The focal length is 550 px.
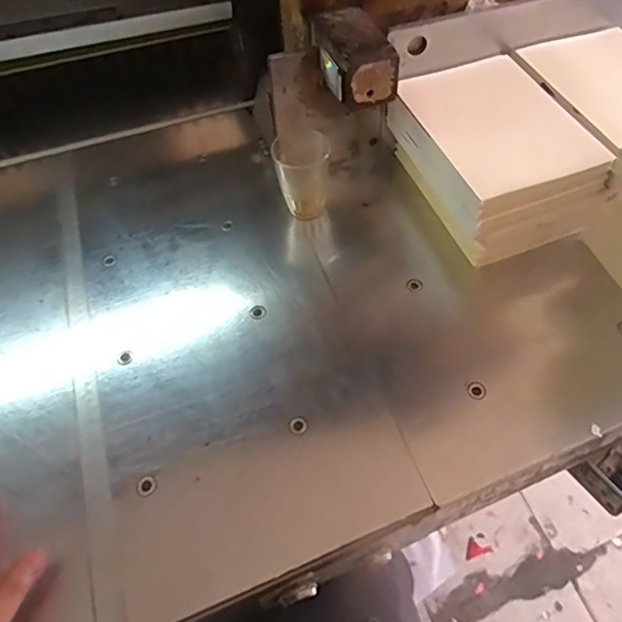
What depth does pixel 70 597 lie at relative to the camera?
47.8cm

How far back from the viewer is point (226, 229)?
2.212 ft

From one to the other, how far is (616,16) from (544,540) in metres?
1.01

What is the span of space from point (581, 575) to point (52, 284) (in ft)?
3.66

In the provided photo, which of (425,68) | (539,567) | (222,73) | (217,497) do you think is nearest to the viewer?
(425,68)

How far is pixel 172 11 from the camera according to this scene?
63.3 cm

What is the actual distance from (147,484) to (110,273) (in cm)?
24.9

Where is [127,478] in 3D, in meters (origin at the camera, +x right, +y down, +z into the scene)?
(-0.158, 0.142, 0.518)

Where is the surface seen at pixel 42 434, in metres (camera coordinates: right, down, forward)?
(-0.246, 0.110, 0.549)

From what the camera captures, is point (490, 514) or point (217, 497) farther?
point (490, 514)

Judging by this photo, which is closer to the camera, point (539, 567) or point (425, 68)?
point (425, 68)

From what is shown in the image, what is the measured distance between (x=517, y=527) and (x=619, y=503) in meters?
0.65

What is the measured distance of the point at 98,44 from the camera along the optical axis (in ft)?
2.15

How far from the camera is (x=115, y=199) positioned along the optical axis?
2.666ft

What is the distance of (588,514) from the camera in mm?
1199

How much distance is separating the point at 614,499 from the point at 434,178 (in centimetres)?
40.9

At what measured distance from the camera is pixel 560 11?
0.61 metres

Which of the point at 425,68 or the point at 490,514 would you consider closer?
the point at 425,68

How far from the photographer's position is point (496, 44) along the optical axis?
24.47 inches

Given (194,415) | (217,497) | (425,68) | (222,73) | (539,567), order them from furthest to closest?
(539,567), (222,73), (217,497), (425,68), (194,415)

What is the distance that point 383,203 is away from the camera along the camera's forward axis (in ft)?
2.61

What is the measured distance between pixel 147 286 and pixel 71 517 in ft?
0.78

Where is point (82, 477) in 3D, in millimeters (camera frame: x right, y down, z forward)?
(-198, 141, 521)
